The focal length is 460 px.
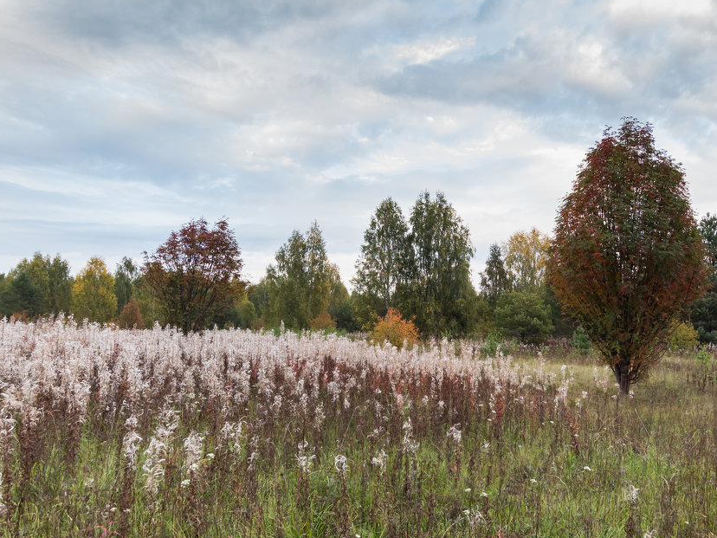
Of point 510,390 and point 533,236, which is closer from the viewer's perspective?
point 510,390

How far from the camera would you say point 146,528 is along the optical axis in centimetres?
316

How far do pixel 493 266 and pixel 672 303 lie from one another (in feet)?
81.6

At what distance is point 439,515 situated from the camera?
137 inches

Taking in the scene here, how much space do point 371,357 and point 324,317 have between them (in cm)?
2886

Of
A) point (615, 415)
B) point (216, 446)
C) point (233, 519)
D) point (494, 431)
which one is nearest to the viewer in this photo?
point (233, 519)

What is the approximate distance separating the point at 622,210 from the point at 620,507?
24.1ft

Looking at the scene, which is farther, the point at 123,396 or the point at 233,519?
the point at 123,396

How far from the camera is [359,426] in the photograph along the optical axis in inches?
218

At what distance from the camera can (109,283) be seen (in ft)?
179

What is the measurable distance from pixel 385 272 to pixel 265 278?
68.2ft

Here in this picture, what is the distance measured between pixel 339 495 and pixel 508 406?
14.3ft

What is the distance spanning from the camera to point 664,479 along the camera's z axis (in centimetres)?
399

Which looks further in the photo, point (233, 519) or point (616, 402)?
point (616, 402)

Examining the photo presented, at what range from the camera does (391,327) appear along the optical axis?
19.0m

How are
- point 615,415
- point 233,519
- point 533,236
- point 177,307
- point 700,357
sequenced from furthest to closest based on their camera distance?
point 533,236, point 177,307, point 700,357, point 615,415, point 233,519

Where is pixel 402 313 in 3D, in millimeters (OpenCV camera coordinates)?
(2350, 2336, 23854)

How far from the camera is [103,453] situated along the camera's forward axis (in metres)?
4.84

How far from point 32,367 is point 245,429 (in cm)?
332

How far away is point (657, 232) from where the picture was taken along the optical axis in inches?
361

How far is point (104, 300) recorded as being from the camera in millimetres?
50730

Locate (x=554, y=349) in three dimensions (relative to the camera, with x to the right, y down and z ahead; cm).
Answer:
(1004, 412, 2242)

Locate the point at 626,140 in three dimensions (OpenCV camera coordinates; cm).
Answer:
(609, -290, 1006)
